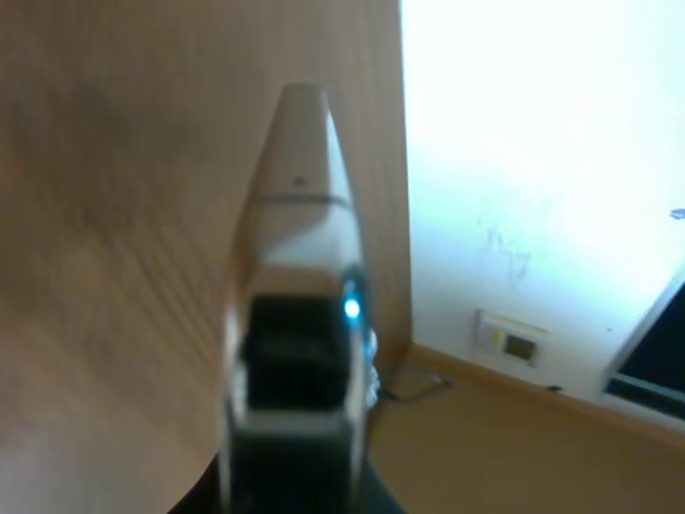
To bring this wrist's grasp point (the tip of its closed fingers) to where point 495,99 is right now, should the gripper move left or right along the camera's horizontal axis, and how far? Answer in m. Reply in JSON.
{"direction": "right", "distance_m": 0.188}

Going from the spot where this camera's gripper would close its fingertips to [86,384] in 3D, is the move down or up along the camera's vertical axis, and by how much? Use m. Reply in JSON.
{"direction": "down", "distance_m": 0.042}

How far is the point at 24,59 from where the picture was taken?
0.611ft

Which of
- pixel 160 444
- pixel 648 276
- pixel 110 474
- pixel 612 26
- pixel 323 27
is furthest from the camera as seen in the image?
pixel 648 276

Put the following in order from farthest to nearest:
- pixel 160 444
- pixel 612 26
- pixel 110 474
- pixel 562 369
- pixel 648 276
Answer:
pixel 562 369
pixel 648 276
pixel 612 26
pixel 160 444
pixel 110 474

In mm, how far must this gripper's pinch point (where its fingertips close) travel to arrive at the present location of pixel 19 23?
201

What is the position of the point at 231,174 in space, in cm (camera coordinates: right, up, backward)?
(-8.1, 6.0, -33.4)

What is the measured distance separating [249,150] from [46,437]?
0.750 ft

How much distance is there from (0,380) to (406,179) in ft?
1.916

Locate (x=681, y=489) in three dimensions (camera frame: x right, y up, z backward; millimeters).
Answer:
(582, -400, -846)

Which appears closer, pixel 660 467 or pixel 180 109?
pixel 180 109

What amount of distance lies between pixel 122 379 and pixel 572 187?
0.563 m

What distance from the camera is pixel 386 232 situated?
0.690 m

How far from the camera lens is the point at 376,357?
0.840m

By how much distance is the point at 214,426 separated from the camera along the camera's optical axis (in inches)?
15.80

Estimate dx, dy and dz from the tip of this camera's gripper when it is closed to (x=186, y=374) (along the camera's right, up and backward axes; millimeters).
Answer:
(-112, -57, -254)

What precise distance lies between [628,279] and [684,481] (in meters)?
0.443

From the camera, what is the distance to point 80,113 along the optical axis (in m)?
0.216

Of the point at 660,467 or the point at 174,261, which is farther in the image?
the point at 660,467

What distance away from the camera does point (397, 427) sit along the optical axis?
97.8cm

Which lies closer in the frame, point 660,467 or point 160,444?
point 160,444

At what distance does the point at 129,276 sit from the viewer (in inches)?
10.68

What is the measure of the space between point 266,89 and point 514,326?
702 millimetres

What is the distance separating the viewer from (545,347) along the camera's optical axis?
2.914ft

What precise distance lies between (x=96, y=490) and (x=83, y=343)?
0.378 feet

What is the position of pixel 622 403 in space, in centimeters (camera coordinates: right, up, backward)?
(53.7, -28.2, -93.4)

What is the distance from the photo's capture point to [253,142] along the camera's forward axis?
347mm
